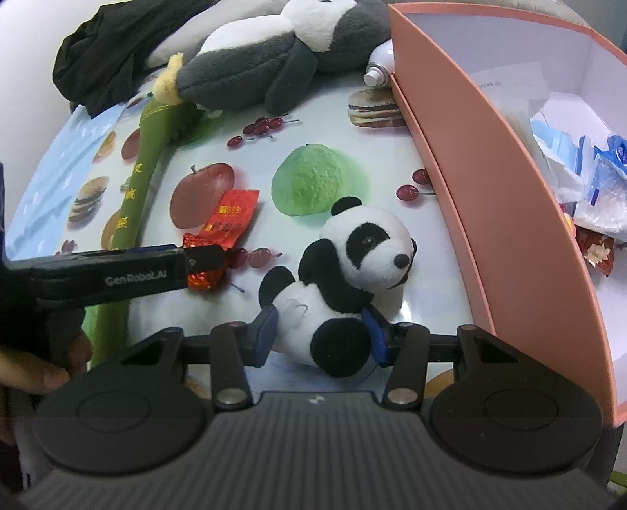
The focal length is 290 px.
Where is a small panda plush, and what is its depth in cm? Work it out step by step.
Position in the image: (364, 250)
Edge pixels: (295, 360), (370, 207)
Size in the image = √((370 - 295)² + (360 - 207)²) = 170 px
Actual size ≈ 8.6 cm
Depth = focal length · actual size / size in the image = 290 · 8.6 / 170 = 14.7 cm
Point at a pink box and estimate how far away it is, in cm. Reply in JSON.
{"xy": [532, 289], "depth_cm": 9.8}
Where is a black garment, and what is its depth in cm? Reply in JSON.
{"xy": [98, 71], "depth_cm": 46.5}
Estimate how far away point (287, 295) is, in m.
0.144
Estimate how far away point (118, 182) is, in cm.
34.9
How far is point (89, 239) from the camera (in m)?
0.306
